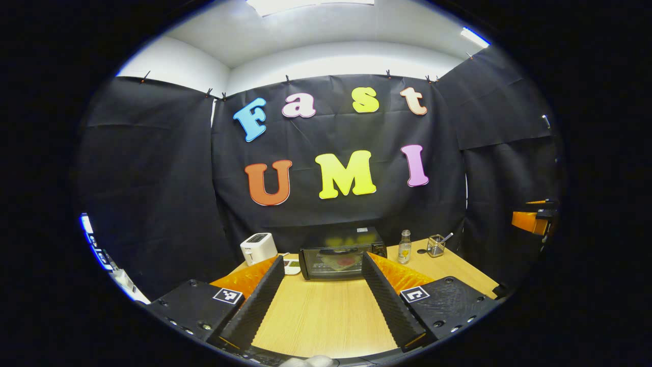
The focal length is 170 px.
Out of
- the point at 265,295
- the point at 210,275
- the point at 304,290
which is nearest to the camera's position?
the point at 265,295

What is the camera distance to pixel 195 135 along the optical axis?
0.686 meters

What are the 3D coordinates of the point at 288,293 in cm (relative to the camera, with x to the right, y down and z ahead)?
(-13.5, 44.8, 47.8)

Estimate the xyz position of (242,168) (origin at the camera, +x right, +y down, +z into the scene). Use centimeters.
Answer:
(-50.9, -13.1, 90.9)

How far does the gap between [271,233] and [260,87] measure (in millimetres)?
1156

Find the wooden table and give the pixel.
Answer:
(321, 316)

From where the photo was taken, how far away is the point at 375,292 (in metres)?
0.095

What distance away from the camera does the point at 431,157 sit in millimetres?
853

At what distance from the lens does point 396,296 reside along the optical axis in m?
0.065

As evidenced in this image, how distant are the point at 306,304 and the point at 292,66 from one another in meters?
1.644

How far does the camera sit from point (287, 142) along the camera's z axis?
36.37 inches

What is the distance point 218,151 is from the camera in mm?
845

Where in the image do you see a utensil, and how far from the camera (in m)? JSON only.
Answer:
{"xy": [436, 245], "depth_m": 0.553}

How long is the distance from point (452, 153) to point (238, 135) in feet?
4.706

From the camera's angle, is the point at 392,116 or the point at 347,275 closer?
the point at 347,275

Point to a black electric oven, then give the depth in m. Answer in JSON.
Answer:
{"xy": [341, 252], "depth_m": 0.527}

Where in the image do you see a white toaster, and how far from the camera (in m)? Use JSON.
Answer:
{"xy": [258, 247], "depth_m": 0.661}

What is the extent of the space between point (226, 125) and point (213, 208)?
0.619 meters

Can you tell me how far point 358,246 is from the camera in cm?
51.5

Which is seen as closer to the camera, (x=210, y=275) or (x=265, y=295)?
(x=265, y=295)

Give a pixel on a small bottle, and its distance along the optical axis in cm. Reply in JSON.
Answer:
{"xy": [404, 246], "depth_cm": 56.6}

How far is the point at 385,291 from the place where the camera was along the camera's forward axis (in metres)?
0.079
